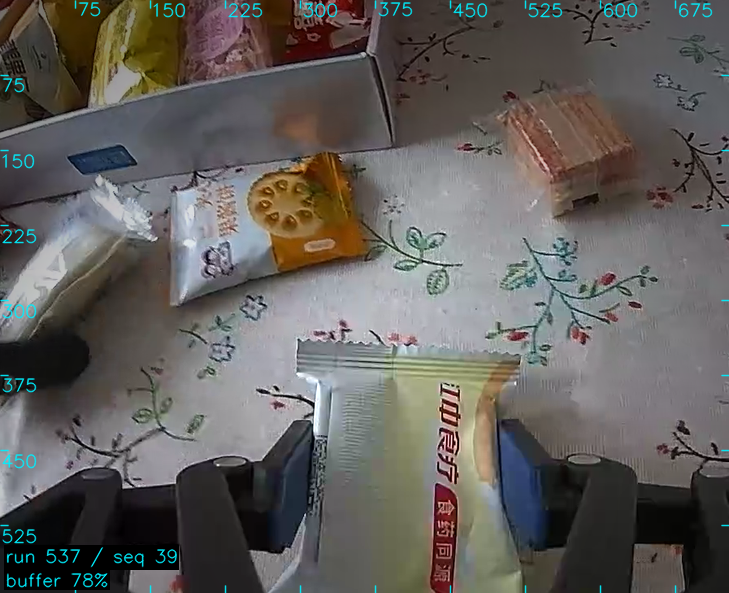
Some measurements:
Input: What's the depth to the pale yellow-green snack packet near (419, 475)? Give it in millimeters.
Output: 126 mm
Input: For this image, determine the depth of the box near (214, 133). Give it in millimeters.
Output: 225 mm
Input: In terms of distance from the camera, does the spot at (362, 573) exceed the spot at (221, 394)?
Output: nope
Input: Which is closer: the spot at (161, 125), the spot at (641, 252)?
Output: the spot at (641, 252)
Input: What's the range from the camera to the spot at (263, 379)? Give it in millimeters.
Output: 192 mm
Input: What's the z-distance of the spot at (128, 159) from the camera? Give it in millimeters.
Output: 237 mm
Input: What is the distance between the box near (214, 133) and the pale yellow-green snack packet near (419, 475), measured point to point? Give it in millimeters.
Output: 158 mm
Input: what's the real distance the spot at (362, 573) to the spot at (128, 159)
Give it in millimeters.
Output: 194 mm
